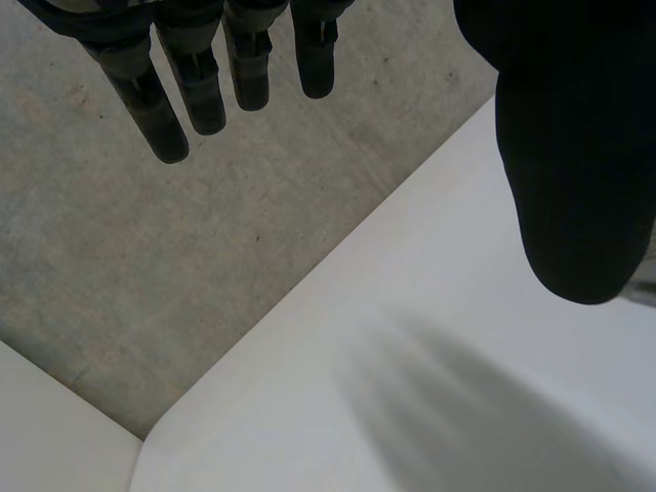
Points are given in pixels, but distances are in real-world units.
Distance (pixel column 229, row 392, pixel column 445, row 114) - 22 in
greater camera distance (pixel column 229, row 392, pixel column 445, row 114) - pixel column 445, row 114
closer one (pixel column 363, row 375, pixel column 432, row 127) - pixel column 363, row 375
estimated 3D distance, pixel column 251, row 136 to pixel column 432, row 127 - 12 in
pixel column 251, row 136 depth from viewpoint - 24 in
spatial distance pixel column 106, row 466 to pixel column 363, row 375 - 16 in
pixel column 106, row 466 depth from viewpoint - 21 in
